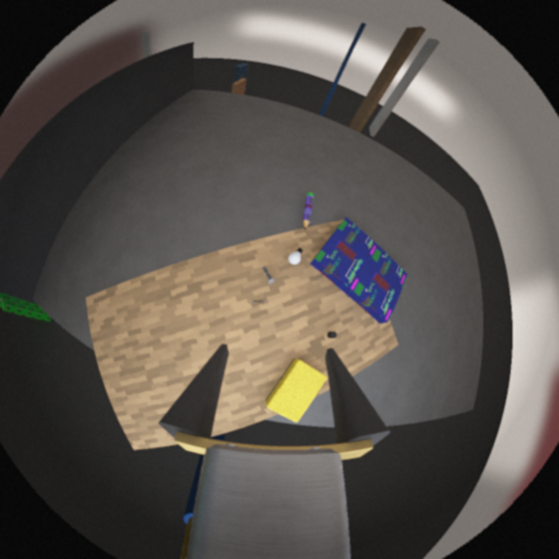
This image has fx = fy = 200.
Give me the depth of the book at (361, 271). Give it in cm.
43.6

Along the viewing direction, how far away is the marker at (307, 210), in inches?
18.5

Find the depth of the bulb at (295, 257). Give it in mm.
417

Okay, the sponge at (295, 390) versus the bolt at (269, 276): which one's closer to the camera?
sponge

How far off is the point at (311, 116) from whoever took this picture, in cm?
66.6

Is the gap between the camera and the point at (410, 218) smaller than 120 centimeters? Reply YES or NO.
YES

